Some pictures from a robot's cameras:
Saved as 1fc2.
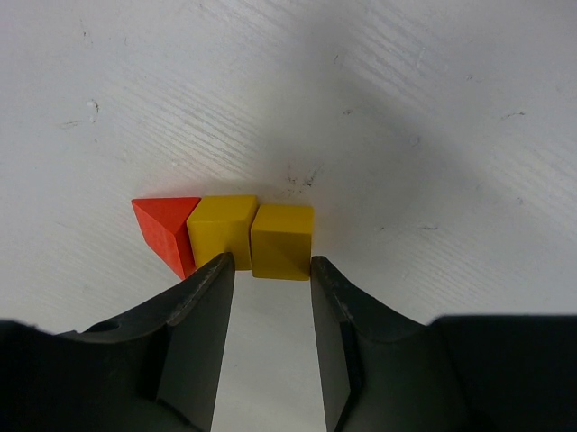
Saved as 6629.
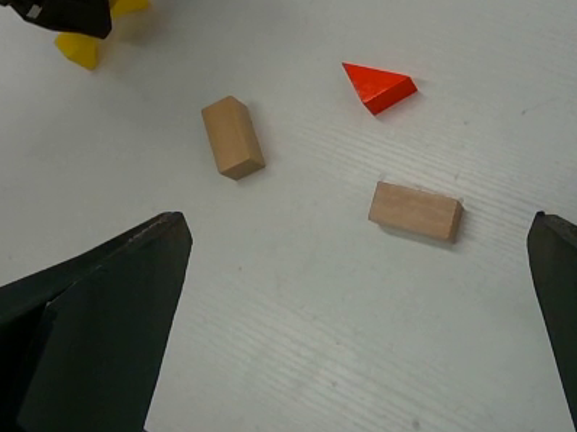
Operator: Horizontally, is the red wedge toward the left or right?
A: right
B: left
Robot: A
